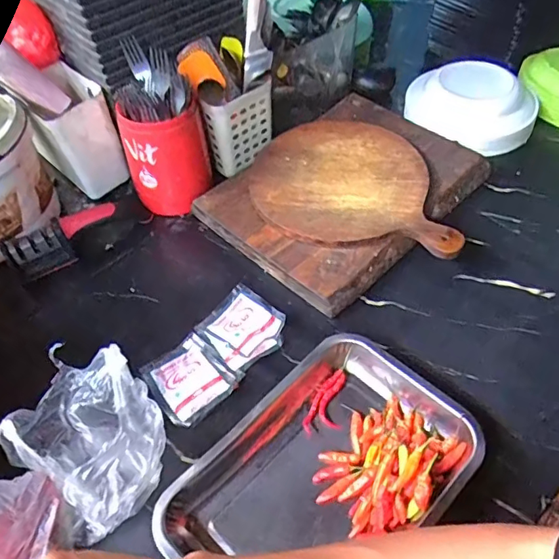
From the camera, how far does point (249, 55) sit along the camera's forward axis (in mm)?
746

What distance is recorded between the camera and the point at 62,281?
74.1cm

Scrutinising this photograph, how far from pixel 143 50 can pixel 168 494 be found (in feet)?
1.891

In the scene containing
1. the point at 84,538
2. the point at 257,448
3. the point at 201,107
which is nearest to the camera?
the point at 84,538

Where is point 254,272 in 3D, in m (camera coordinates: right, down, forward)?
(-0.035, -0.010, 0.722)

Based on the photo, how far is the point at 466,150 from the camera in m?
0.810

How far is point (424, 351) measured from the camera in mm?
620

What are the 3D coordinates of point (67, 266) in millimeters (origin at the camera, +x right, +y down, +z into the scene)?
(-305, -18, 741)

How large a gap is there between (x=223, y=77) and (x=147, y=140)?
16.1 cm

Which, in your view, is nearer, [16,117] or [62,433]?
[62,433]

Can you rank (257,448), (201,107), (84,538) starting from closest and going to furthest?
(84,538) → (257,448) → (201,107)

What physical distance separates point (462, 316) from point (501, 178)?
0.903 feet

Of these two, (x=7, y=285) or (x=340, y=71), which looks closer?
(x=7, y=285)

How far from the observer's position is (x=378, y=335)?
25.07 inches

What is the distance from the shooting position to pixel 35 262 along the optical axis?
72.2cm

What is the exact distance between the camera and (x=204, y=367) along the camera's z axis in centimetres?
61.6

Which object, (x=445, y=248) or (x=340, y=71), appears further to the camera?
(x=340, y=71)

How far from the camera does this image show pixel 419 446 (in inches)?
20.07

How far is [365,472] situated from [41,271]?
0.516 metres

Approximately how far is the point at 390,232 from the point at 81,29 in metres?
0.491

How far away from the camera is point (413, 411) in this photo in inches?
22.19

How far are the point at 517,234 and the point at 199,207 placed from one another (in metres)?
0.463

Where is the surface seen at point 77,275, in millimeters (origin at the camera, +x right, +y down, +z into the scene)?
(-295, -6, 749)
